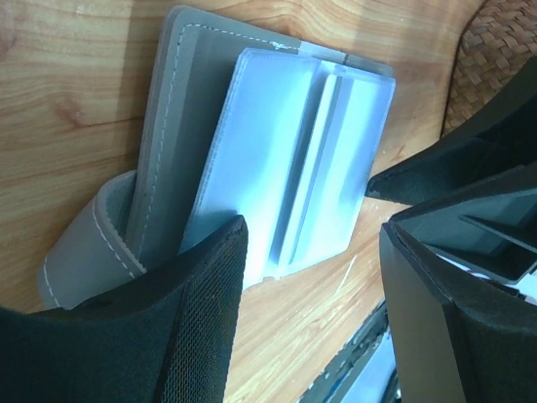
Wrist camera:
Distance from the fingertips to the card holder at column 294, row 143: 30 mm.
